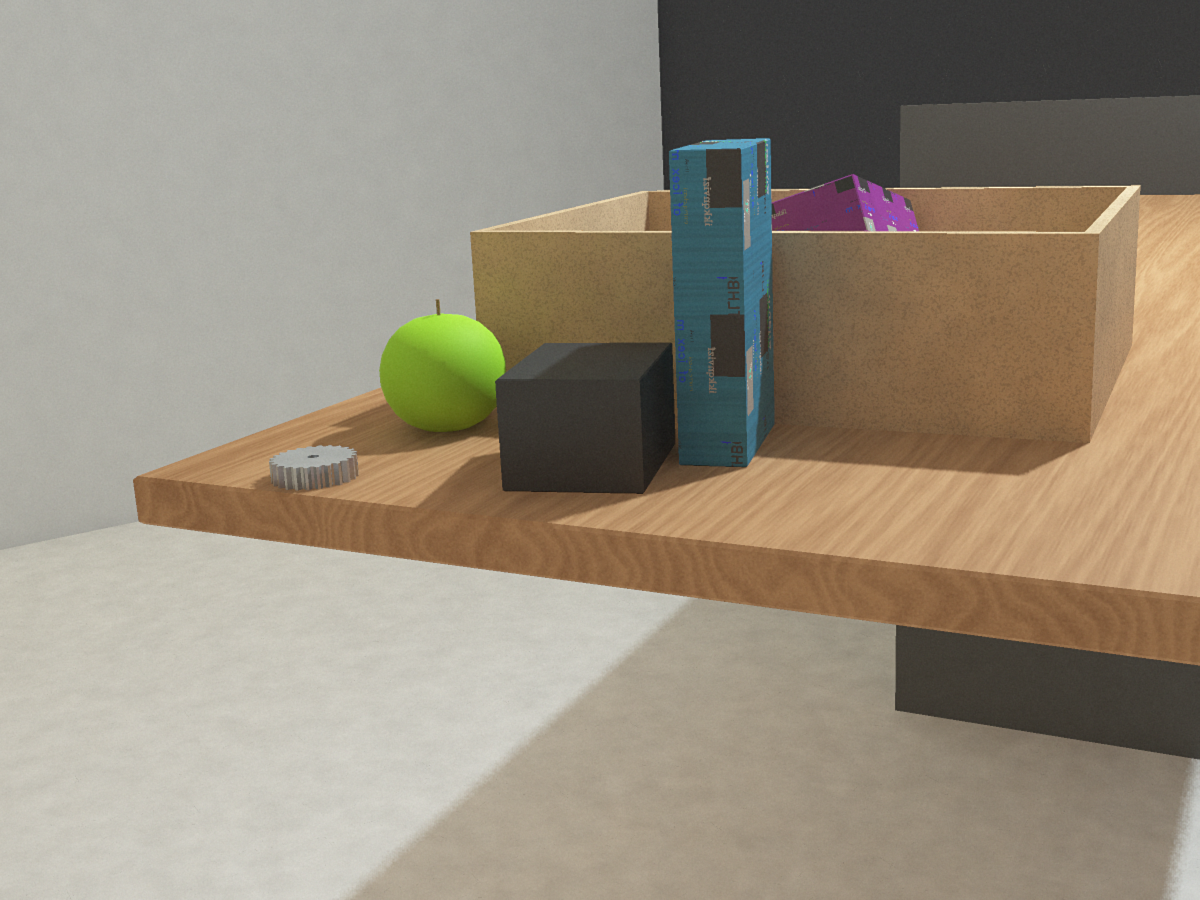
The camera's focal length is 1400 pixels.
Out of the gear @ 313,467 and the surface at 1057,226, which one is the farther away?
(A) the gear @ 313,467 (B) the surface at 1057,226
B
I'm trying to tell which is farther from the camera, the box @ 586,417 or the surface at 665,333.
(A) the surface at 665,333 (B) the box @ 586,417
A
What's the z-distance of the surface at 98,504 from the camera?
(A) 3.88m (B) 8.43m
A
